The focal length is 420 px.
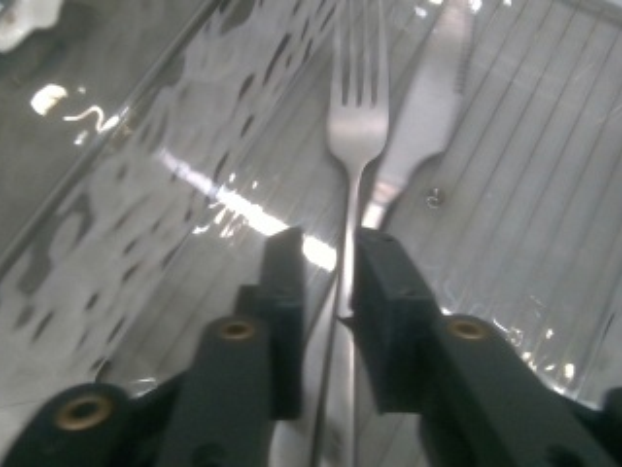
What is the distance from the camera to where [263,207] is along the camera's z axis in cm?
16.5

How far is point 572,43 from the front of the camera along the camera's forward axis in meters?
0.19

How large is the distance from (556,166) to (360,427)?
128mm

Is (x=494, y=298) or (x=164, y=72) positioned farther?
(x=494, y=298)

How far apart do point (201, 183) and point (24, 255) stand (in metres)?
0.07

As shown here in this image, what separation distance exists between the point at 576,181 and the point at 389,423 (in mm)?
120

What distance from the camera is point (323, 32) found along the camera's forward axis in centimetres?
18.1

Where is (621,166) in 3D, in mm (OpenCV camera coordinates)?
(125, -27, 176)

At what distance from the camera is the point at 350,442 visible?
5.31 inches

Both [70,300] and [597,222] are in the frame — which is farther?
[597,222]

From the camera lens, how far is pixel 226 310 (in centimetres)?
15.4

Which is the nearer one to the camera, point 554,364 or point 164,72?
point 164,72

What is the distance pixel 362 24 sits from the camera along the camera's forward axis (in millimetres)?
187

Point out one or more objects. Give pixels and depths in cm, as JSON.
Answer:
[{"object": "metal fork", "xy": [356, 125], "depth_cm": 16.9}, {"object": "knife", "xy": [424, 107], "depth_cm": 17.5}]

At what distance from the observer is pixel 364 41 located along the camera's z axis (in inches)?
7.23

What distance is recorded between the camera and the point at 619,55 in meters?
0.19

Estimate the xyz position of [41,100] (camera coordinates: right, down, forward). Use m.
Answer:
(-0.080, -0.040, 0.122)

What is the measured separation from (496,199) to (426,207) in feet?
0.09
